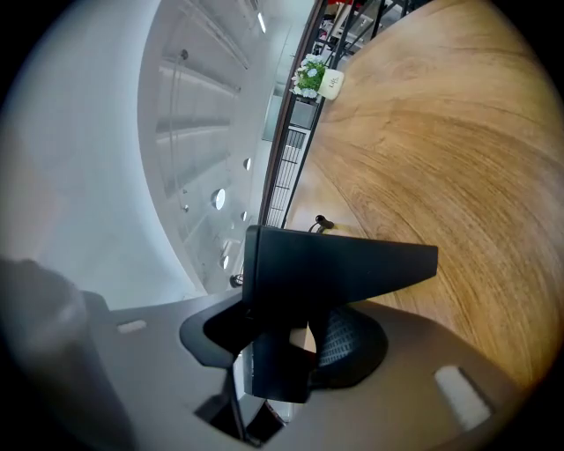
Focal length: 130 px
What's the distance from my viewpoint to point 285,165? Round it. Tell me briefly.

The depth of point 285,165 is 5.8m.

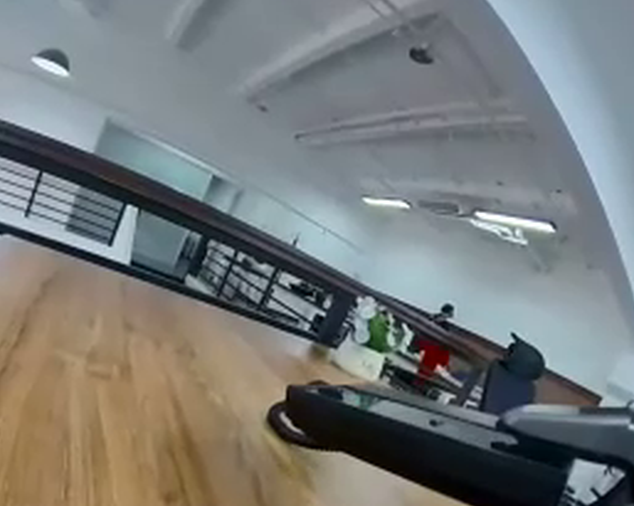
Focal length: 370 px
What's the distance from my viewpoint to point 72,176? Round it. Tell me briefly.

The depth of point 72,176 is 0.8m.

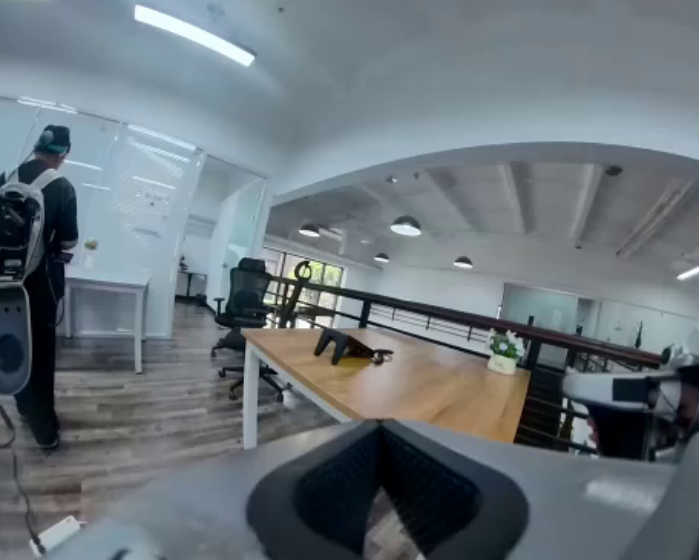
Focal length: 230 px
What's the distance from my viewpoint to point 482,405? Round it. Tell me briefly.

The depth of point 482,405 is 0.5m.

